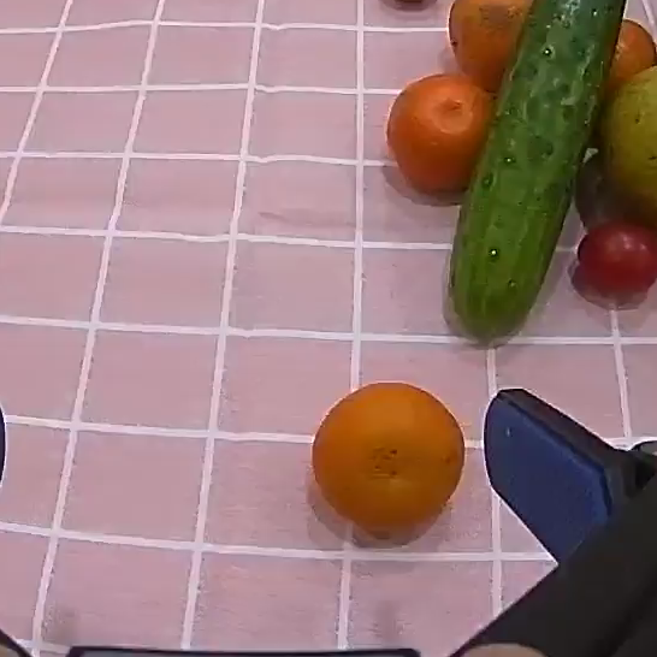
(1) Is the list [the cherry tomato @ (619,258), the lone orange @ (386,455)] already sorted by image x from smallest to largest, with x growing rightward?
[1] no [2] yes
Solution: [1]
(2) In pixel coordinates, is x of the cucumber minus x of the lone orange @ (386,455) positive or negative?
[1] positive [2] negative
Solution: [1]
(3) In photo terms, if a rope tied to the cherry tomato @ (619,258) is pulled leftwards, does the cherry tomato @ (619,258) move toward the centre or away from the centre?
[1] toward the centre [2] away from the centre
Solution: [1]
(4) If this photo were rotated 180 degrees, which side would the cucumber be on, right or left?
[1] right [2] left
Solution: [2]
